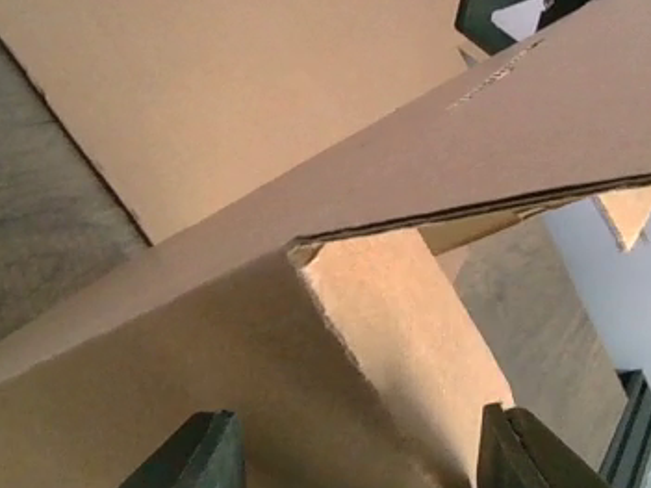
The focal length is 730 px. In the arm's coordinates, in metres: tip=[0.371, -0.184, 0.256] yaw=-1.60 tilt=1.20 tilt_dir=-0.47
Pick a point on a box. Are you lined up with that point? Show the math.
Box: pixel (305, 312)
Where the gripper would land if lowered straight down: (358, 453)
Gap right in the image ≈ -0.012 m
Gap up in the image ≈ 0.015 m
Image right, in the arm's axes = (cos(yaw), sin(yaw)) = (cos(-1.60), sin(-1.60)) = (-0.029, -1.000)
Image up, in the arm's axes = (-sin(yaw), cos(yaw)) = (1.000, -0.029)
Move = gap right × image right + gap up × image up = -0.012 × (-0.029, -1.000) + 0.015 × (1.000, -0.029) = (0.015, 0.012) m
New position = tip + move = (0.371, -0.184) + (0.015, 0.012) = (0.386, -0.172) m
Length of the move = √(0.015² + 0.012²) = 0.019 m
Lined up (within 0.02 m)? 0.019 < 0.02, so yes
